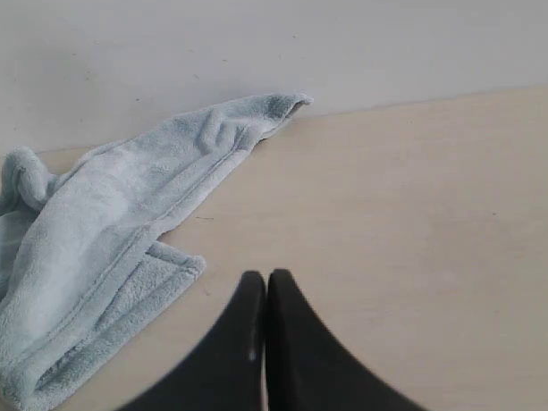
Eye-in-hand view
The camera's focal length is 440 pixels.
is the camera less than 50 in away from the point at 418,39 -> yes
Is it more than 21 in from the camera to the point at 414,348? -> no
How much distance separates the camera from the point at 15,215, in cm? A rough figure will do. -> 54 cm
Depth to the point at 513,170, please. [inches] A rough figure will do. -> 19 in
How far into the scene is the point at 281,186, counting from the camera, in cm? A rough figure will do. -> 52 cm
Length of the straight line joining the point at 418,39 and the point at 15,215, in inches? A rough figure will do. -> 23 in
